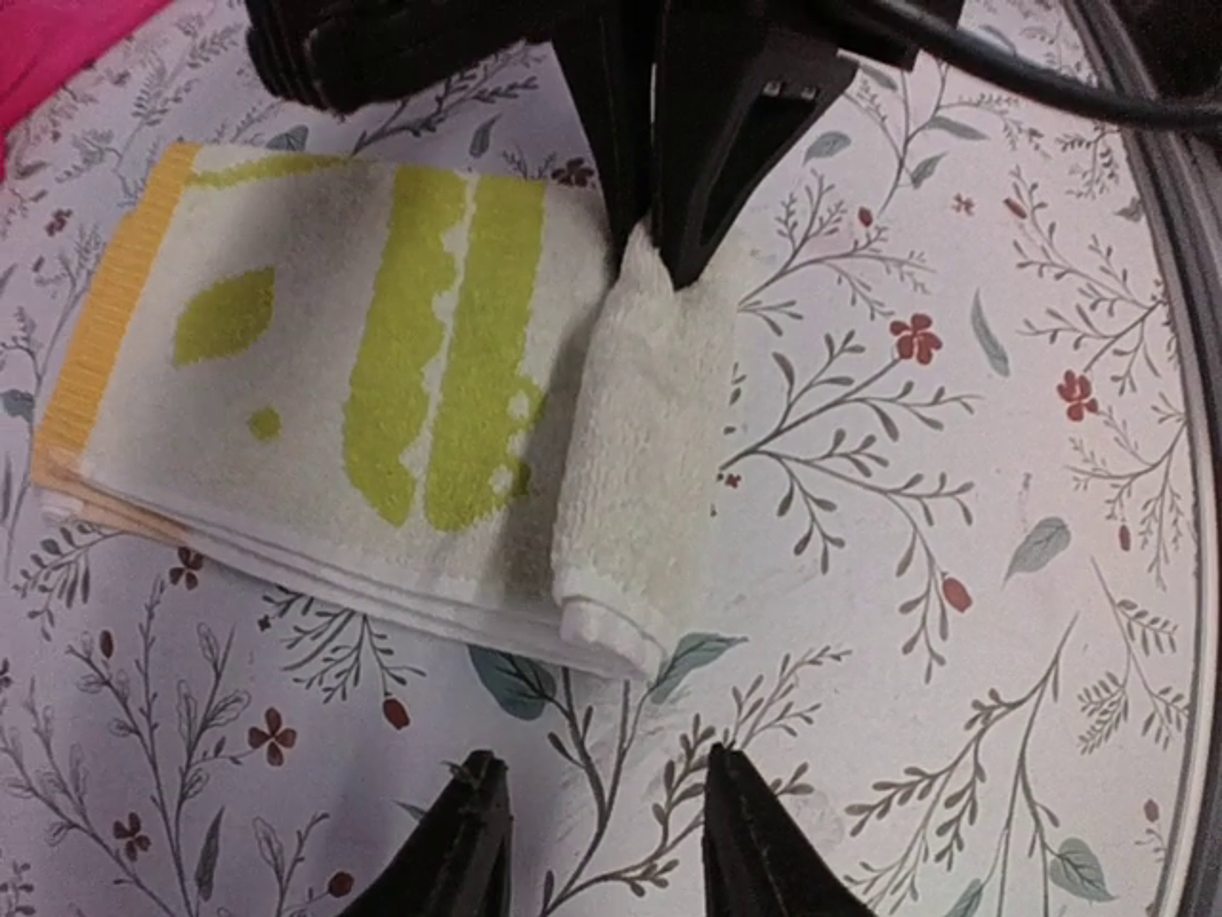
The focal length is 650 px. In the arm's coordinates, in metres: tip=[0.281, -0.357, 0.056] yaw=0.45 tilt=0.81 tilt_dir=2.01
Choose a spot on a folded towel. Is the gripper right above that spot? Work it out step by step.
Folded towel: at (363, 363)
Going straight down, the gripper lands at: (606, 749)
Gap right in the picture ≈ -0.065 m
Gap up in the picture ≈ 0.096 m
Picture right, in the arm's axes = (cos(yaw), sin(yaw)) = (cos(0.45), sin(0.45)) = (0.900, 0.435)
Picture up, in the arm's axes = (-sin(yaw), cos(yaw)) = (-0.435, 0.900)
Move = gap right · picture right + gap up · picture up = -0.065 · (0.900, 0.435) + 0.096 · (-0.435, 0.900) = (-0.100, 0.058) m
New position = tip + move = (0.281, -0.357) + (-0.100, 0.058) = (0.181, -0.299) m
Distance to move = √((-0.100)² + 0.058²) = 0.116 m
Lined up (within 0.02 m)? 0.116 ≥ 0.02, so no
